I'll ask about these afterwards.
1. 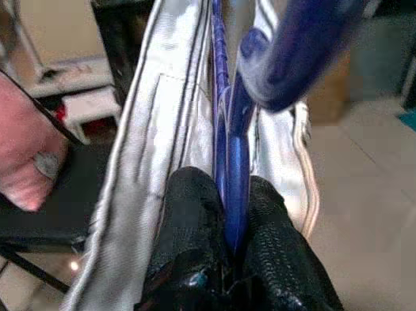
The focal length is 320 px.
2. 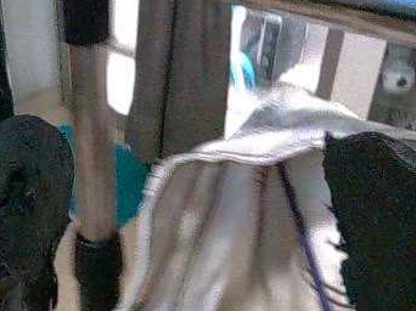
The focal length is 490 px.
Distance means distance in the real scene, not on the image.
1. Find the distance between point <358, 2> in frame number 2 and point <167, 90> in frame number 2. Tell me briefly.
About 100.1 centimetres, straight-line.
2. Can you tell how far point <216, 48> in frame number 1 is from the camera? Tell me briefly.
About 11.4 centimetres.
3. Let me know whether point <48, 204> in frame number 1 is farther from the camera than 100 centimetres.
No.
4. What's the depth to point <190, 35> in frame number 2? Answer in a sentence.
Point <190, 35> in frame number 2 sits about 104.6 centimetres away.
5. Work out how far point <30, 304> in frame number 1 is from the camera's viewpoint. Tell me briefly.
About 91.7 centimetres from the camera.
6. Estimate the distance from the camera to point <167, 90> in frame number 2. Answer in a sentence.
That's 115.0 centimetres.
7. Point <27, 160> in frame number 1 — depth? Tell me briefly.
72.9 centimetres or so.
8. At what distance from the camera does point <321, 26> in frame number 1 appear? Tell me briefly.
Roughly 6.3 centimetres.
